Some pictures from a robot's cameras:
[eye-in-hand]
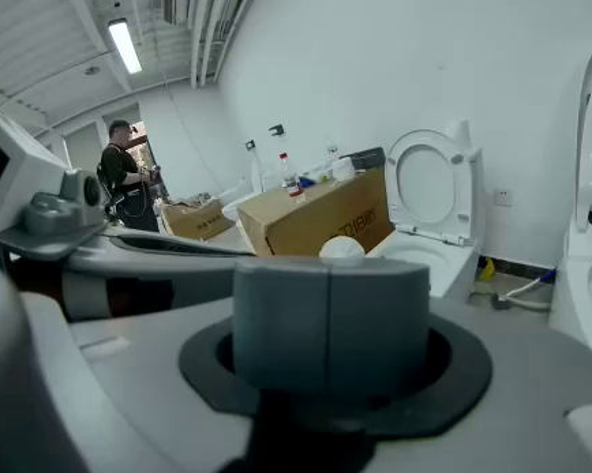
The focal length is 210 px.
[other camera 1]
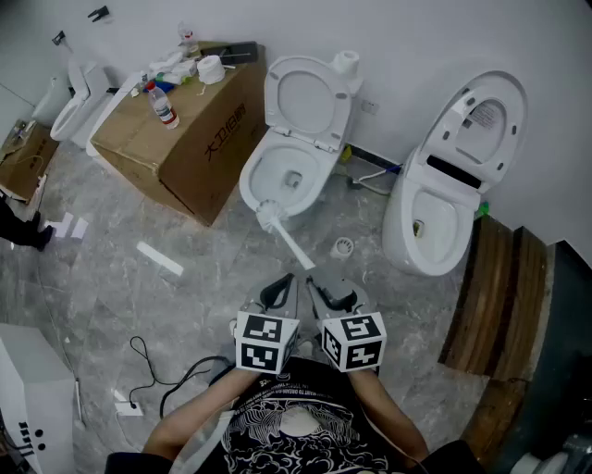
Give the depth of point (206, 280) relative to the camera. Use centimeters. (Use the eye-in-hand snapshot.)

10.3 cm

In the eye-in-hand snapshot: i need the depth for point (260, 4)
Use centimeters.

116.3 cm

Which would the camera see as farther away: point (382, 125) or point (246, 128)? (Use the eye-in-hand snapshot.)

Point (246, 128)

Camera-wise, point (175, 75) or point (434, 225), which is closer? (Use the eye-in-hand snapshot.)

Point (434, 225)

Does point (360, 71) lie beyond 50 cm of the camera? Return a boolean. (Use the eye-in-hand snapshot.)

True

